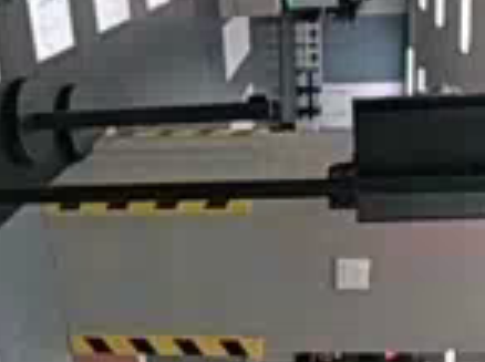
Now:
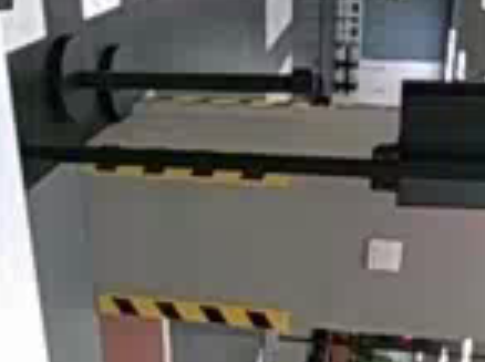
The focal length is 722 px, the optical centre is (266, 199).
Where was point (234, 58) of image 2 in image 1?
[195, 90]
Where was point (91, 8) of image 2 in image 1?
[44, 50]
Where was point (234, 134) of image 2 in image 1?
[196, 165]
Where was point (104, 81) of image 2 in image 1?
[62, 121]
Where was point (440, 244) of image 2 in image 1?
[406, 258]
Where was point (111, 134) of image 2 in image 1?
[72, 174]
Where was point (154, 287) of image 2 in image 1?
[128, 324]
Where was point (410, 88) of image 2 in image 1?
[359, 105]
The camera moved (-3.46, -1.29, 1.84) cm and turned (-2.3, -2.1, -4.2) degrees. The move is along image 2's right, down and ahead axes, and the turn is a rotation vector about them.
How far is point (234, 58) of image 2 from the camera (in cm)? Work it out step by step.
In image 1: (195, 90)
Lens distortion: small
Corrected for the turn = (195, 90) rotated by (2.3, 2.1, 4.2) degrees = (230, 57)
Disparity in x = 230 − 234 = -4 px, too small to triangulate
Depth ≈ 558.8 cm
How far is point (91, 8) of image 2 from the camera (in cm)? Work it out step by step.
In image 1: (44, 50)
Lens distortion: small
Corrected for the turn = (44, 50) rotated by (2.3, 2.1, 4.2) degrees = (83, 6)
Disparity in x = 83 − 91 = -8 px, too small to triangulate
Depth ≈ 277.8 cm
